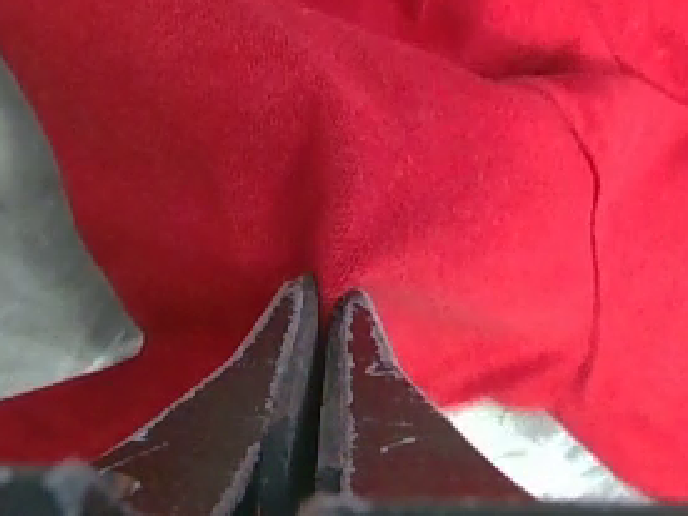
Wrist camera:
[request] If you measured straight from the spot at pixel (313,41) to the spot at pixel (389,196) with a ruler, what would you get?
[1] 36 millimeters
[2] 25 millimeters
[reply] [1]
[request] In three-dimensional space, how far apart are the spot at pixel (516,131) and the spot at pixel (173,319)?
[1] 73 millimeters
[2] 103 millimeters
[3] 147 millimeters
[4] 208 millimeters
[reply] [2]
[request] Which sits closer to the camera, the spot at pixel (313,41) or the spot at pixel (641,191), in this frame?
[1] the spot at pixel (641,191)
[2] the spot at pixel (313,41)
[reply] [2]
